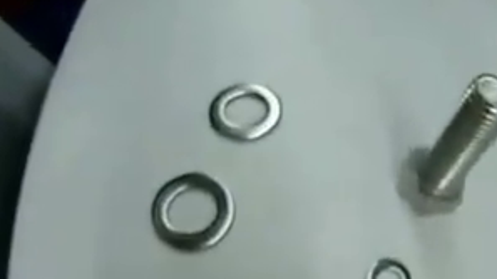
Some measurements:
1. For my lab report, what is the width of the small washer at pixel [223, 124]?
It's about 35 mm across.
